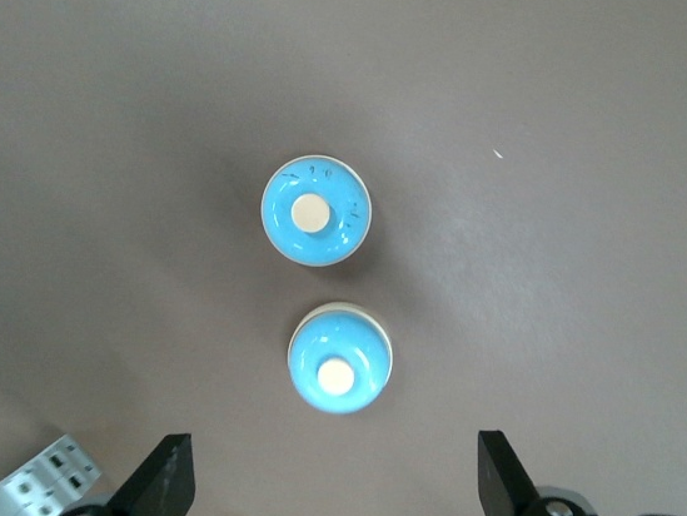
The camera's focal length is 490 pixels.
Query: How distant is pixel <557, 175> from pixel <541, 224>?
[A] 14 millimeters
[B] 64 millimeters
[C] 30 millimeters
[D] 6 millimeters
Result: C
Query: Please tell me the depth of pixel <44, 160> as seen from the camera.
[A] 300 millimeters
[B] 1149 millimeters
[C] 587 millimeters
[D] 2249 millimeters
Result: A
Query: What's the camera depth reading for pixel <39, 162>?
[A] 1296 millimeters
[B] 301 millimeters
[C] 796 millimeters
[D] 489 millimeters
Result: B
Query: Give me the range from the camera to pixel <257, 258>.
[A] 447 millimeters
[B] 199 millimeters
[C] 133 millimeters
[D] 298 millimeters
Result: D
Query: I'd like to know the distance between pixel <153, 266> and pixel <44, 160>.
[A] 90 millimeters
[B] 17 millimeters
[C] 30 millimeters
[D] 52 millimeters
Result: A
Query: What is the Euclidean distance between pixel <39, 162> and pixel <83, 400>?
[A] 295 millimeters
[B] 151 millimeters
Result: B
